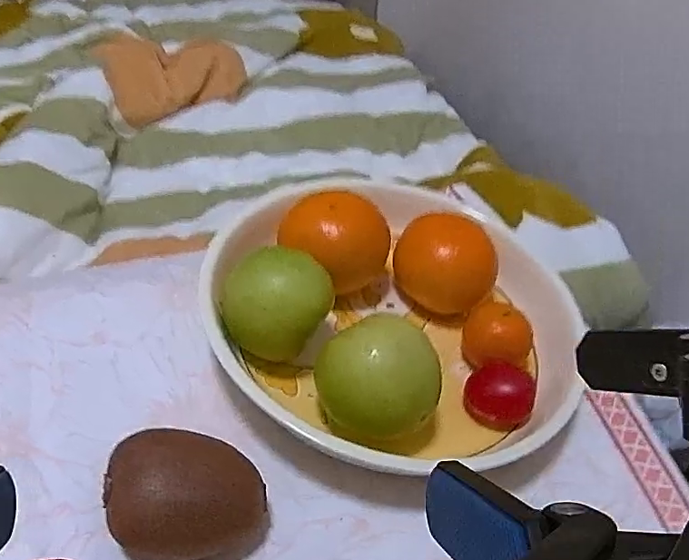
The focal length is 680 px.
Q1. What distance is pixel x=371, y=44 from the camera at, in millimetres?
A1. roughly 1090mm

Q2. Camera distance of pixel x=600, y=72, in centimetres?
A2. roughly 87.2cm

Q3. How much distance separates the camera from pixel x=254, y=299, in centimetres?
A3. roughly 29.9cm

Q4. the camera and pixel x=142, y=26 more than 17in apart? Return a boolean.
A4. true

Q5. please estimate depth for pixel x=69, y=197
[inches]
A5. roughly 25.5in

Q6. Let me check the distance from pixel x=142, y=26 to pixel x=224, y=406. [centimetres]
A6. roughly 90.9cm

